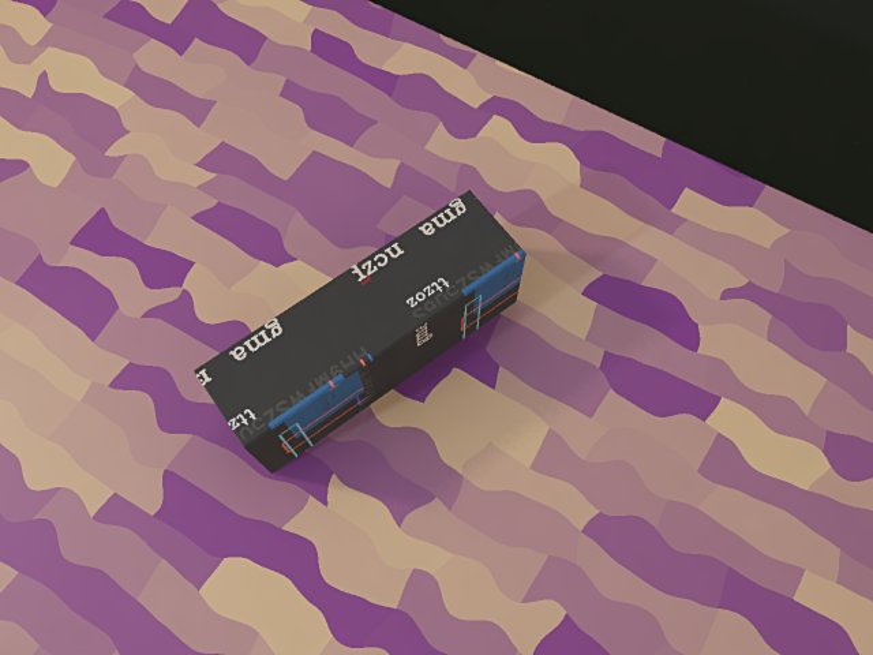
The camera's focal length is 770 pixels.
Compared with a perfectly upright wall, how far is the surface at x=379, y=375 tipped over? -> about 0 degrees
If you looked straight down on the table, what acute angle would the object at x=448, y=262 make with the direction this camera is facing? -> about 55 degrees
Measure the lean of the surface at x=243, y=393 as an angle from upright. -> about 90 degrees
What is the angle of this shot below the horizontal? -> about 68 degrees
